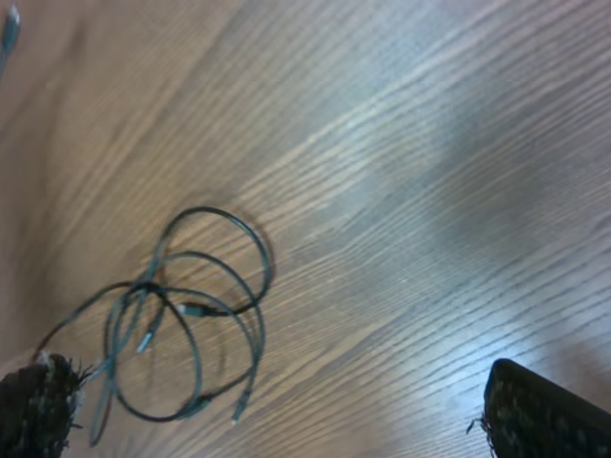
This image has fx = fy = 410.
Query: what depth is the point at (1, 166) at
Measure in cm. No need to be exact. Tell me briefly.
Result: I'd say 45 centimetres.
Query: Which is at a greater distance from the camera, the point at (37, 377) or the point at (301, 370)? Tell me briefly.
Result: It's the point at (301, 370).
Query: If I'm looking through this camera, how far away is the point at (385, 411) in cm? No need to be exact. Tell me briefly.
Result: Estimated at 38 centimetres.
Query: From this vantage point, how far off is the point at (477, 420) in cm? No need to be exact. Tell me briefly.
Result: The camera is 36 centimetres from the point at (477, 420).
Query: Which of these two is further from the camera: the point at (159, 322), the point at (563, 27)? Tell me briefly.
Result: The point at (159, 322) is further.
